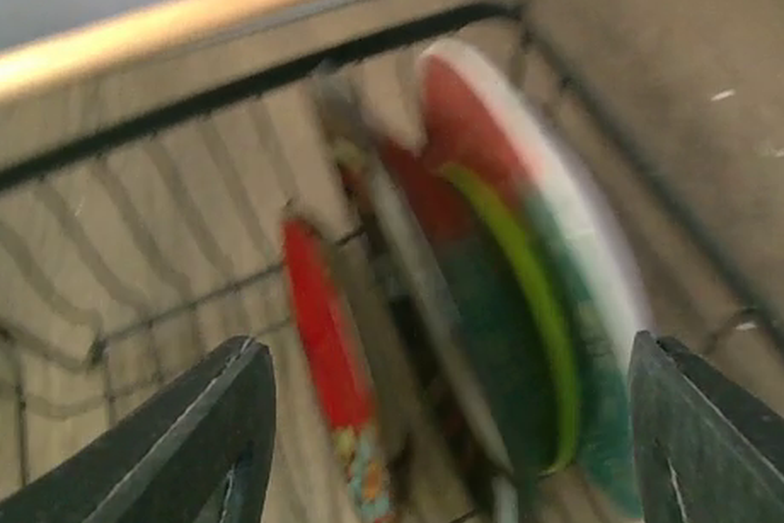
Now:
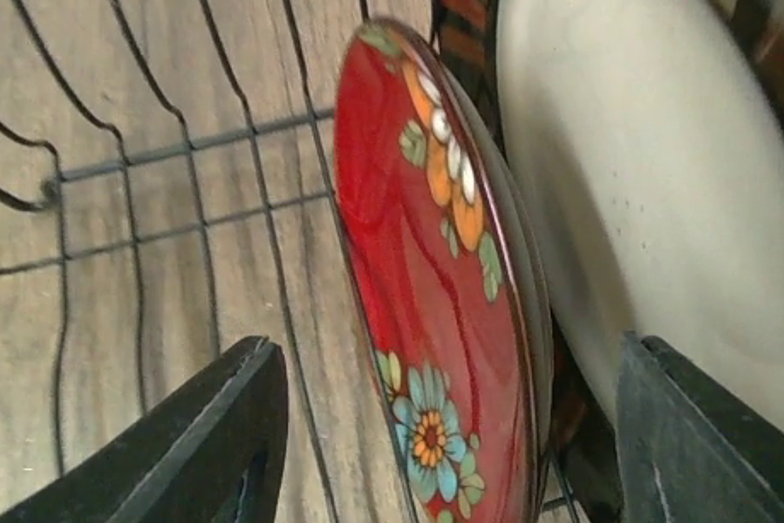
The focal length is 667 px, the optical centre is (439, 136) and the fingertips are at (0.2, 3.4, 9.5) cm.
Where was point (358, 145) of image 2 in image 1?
[303, 281]
